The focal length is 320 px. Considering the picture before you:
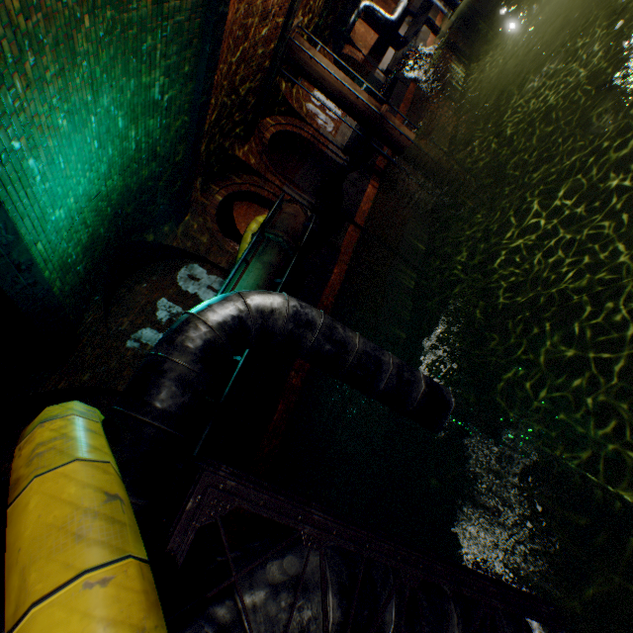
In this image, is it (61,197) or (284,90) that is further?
(284,90)

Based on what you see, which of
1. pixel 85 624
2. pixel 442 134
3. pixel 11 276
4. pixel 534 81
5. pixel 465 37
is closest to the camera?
pixel 85 624

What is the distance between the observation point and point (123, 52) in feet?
14.7

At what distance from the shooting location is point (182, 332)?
9.20 feet

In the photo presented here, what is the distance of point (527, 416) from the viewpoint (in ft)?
24.2

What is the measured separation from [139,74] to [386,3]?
31924mm

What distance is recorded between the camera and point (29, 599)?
104 cm

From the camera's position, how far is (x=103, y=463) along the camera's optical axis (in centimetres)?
152

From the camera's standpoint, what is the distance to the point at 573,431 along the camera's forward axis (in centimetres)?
644

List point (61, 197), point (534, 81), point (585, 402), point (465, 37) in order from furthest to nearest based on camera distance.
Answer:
point (465, 37)
point (534, 81)
point (585, 402)
point (61, 197)

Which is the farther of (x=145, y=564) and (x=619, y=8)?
(x=619, y=8)

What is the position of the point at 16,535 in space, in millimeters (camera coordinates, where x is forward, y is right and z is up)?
(1215, -1152, -841)

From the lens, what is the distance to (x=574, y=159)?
33.9 feet

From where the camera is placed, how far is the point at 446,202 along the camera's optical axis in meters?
15.2

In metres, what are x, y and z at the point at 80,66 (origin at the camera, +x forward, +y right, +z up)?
(3.98, -2.97, 3.14)

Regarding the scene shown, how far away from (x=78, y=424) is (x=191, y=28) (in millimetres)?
6406

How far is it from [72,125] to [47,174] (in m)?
0.77

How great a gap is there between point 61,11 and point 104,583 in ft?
16.9

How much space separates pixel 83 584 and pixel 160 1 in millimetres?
6473

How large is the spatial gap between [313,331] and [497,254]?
10205 mm

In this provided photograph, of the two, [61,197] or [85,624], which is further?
[61,197]

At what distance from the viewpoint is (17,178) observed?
3.72 m

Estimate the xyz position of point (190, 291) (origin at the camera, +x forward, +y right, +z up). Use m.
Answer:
(10.80, -4.30, 0.86)
